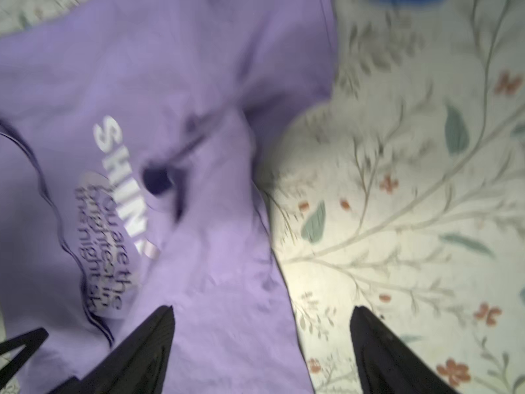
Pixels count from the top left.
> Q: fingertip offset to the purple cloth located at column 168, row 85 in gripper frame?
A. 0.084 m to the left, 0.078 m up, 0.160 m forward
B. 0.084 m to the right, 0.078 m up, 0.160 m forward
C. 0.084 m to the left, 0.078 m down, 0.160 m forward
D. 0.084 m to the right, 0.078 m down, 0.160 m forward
A
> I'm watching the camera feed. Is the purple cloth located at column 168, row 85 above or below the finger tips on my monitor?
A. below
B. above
B
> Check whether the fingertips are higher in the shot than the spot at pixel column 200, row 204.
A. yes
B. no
B
